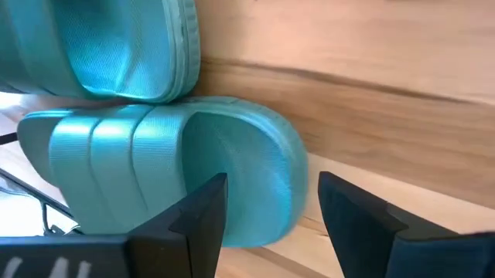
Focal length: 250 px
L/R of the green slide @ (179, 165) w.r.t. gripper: Left
